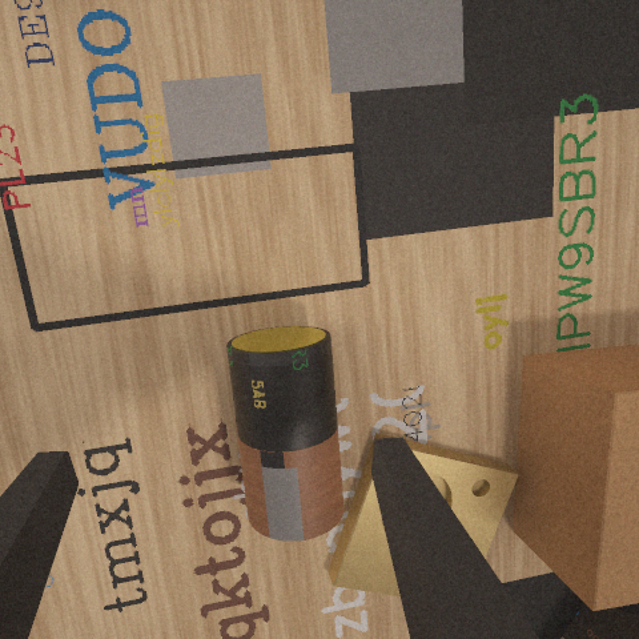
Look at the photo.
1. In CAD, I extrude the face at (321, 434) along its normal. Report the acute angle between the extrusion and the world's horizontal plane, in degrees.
59
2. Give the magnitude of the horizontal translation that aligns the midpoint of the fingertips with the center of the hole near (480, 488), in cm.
11
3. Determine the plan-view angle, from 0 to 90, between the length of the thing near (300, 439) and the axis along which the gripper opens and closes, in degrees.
86
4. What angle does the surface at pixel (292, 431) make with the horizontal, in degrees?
2
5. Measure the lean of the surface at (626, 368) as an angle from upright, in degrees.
0
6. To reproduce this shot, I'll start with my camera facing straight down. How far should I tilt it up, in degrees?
18
